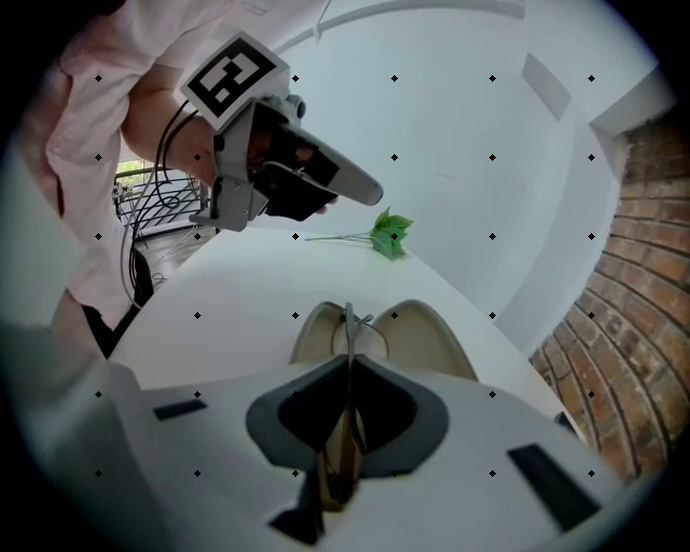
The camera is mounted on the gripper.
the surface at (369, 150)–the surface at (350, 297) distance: 71 centimeters.
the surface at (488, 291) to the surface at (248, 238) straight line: 86 centimeters.
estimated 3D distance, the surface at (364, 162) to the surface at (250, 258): 66 centimeters.
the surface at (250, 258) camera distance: 32 centimeters.
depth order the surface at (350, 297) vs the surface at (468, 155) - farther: The surface at (468, 155).
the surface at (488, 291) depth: 53 centimeters.
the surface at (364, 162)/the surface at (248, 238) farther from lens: The surface at (364, 162).
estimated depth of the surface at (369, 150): 64 centimeters.
